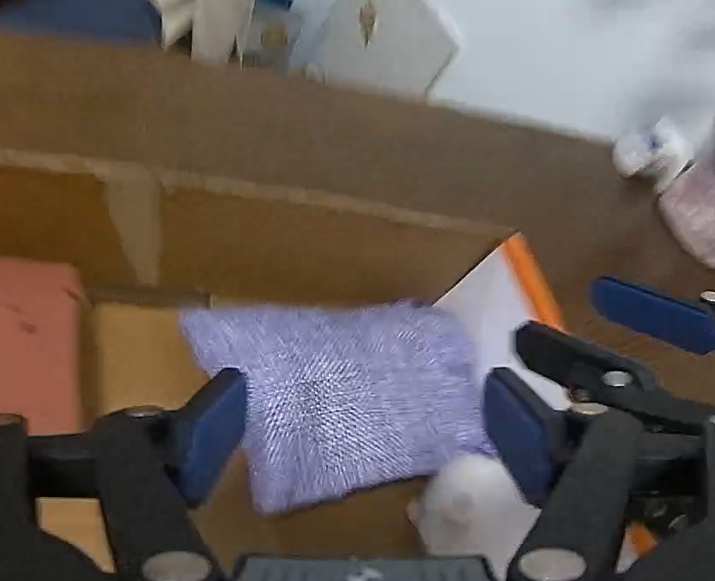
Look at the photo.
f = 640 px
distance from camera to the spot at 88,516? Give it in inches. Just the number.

8.1

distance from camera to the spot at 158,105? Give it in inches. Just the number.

14.1

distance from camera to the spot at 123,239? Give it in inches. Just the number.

9.6

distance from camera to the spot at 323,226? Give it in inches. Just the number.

10.7

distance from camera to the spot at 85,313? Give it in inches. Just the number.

10.0

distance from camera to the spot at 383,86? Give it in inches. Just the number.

46.9

